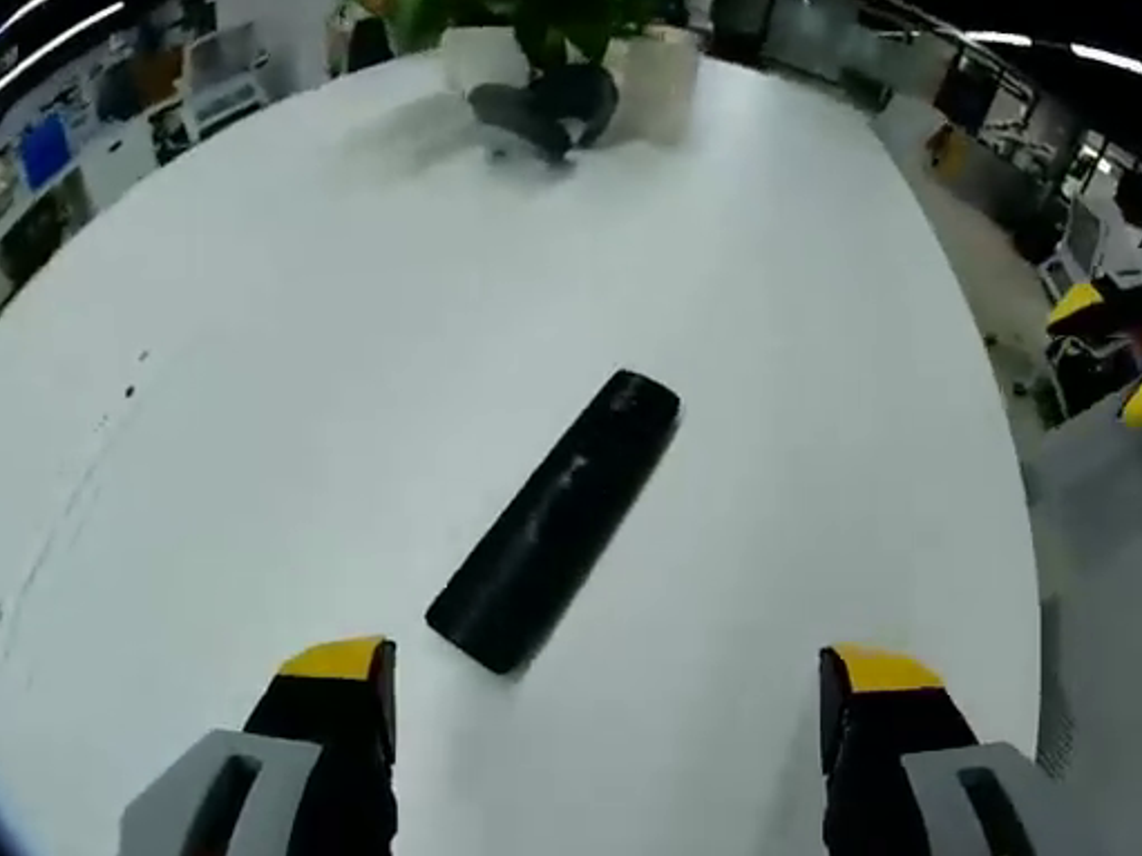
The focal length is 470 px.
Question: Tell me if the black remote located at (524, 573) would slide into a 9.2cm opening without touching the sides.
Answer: Yes

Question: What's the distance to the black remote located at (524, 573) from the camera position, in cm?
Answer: That's 16.8cm.

